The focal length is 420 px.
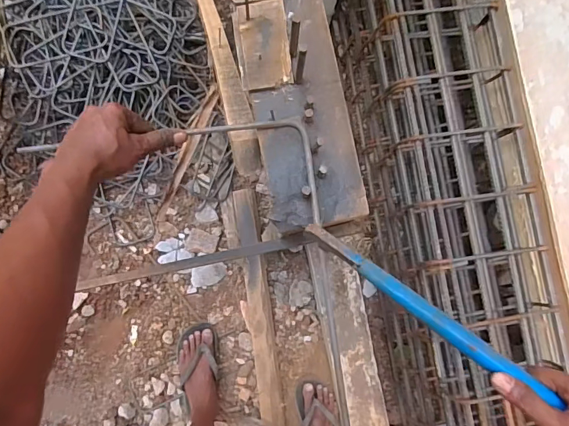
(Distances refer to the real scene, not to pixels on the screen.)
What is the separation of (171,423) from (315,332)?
0.506m

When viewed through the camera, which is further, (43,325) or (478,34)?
(478,34)

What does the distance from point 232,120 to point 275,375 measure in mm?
882

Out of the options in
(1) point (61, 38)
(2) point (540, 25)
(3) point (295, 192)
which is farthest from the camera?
(1) point (61, 38)

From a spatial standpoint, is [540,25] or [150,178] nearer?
[540,25]

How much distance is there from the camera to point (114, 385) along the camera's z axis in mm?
1187

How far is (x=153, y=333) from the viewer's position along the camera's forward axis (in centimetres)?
124.2

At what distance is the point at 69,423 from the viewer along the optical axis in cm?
111.3

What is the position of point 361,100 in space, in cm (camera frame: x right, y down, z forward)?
(21.4, -31.3, 120.5)

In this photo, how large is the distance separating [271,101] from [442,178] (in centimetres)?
56.7

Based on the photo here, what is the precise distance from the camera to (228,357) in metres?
1.273

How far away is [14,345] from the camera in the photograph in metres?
0.272

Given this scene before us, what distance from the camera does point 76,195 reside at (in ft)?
1.297

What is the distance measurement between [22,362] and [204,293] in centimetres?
102.7

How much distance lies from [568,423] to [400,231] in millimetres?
694

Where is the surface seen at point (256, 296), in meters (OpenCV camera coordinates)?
(-0.087, 0.250, 1.268)

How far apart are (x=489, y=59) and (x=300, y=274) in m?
0.771

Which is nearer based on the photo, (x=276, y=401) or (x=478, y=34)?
(x=478, y=34)

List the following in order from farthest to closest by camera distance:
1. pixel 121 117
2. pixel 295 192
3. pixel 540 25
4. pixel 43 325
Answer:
1. pixel 540 25
2. pixel 295 192
3. pixel 121 117
4. pixel 43 325

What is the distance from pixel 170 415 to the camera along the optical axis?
4.038 ft

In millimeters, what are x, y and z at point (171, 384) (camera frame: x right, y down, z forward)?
(-336, 510, 1236)

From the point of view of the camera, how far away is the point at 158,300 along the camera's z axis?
1.257 metres

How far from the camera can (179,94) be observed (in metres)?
1.290
